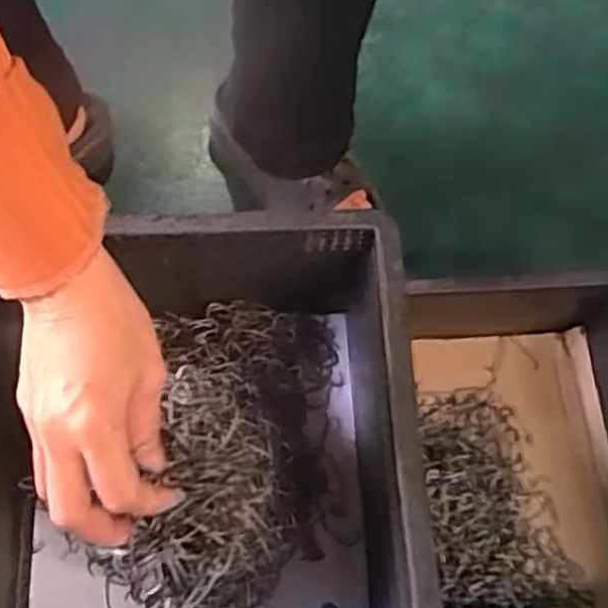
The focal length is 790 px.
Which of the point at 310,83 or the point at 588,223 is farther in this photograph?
the point at 588,223

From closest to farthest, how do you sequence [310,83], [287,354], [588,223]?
[287,354] → [310,83] → [588,223]

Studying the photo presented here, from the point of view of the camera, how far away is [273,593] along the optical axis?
19.08 inches

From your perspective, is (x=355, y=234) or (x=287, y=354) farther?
(x=287, y=354)

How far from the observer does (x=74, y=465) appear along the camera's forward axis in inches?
13.84

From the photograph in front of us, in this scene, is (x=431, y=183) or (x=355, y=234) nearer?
(x=355, y=234)

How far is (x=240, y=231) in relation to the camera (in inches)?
18.11

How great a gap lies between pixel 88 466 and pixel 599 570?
54.5cm

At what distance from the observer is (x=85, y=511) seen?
359 millimetres

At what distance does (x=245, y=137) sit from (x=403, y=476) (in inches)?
18.70

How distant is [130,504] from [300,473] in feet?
0.59

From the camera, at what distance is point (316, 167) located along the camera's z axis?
809 mm

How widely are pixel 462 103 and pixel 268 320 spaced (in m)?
0.51

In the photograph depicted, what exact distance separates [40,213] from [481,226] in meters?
0.63

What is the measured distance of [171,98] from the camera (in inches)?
41.44

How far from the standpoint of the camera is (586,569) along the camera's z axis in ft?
2.39

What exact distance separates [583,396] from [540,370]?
0.148 feet

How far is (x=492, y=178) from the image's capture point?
901 millimetres

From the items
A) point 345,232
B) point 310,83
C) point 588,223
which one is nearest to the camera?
point 345,232

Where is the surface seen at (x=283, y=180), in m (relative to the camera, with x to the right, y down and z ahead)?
(-0.024, -0.126, 0.827)

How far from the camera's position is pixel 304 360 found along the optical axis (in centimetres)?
54.4

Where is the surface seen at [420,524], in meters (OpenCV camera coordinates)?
(0.056, 0.108, 0.394)

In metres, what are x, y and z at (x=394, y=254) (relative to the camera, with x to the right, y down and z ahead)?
(0.049, -0.028, 0.459)
